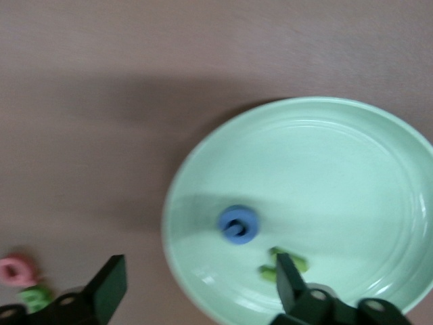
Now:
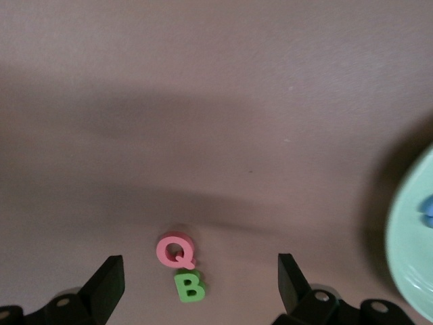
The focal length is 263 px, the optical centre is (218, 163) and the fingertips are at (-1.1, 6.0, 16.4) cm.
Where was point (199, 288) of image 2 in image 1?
[45, 302]
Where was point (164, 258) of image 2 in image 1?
[5, 278]
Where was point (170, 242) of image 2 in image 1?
[6, 263]
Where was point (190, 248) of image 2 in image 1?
[28, 267]
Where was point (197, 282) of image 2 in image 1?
[43, 296]
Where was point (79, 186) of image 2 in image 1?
out of view
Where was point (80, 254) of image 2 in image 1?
out of view
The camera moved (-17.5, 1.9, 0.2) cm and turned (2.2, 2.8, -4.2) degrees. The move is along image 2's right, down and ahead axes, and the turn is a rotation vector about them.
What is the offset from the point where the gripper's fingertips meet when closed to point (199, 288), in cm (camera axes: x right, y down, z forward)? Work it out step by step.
In image 1: (45, 302)
Lens distortion: small
Without the rotation = (45, 302) rotated by (-2.2, -2.8, 4.2) degrees = (11, 306)
Parallax in x = 11 − 199 = -188 px
Pixels from centre = 11 − 218 = -207 px
Depth = (focal length × move right − pixels from centre × move ahead) ÷ parallax = (263 × (-17.5) − (-207) × 0.2) ÷ (-188) = (-4602.5 − (-41.4)) ÷ (-188) = -4561.1 ÷ (-188) = 24.3 cm
Right of the camera = (x − centre x) × depth ÷ focal length = (199 − 218) × 24.3 ÷ 263 = -1.8 cm
Down from the camera = (y − centre y) × depth ÷ focal length = (288 − 163) × 24.3 ÷ 263 = 11.5 cm
Offset = (right, down, depth) − fingertips = (-1.8, 11.5, 24.3) − (-1.1, 6.0, 16.4) = (-0.7, 5.5, 7.9) cm
Between the fingers? no
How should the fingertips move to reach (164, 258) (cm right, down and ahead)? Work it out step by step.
In image 1: (5, 278)
Lens distortion: small
Without the rotation = (5, 278) rotated by (-2.2, -2.8, 4.2) degrees = (-30, 278)
Parallax in x = -30 − 164 = -194 px
Pixels from centre = -30 − 218 = -248 px
Depth = (focal length × move right − pixels from centre × move ahead) ÷ parallax = (263 × (-17.5) − (-248) × 0.2) ÷ (-194) = (-4602.5 − (-49.6)) ÷ (-194) = -4552.9 ÷ (-194) = 23.5 cm
Right of the camera = (x − centre x) × depth ÷ focal length = (164 − 218) × 23.5 ÷ 263 = -4.8 cm
Down from the camera = (y − centre y) × depth ÷ focal length = (258 − 163) × 23.5 ÷ 263 = 8.5 cm
Offset = (right, down, depth) − fingertips = (-4.8, 8.5, 23.5) − (-1.1, 6.0, 16.4) = (-3.7, 2.5, 7.1) cm
Between the fingers? no
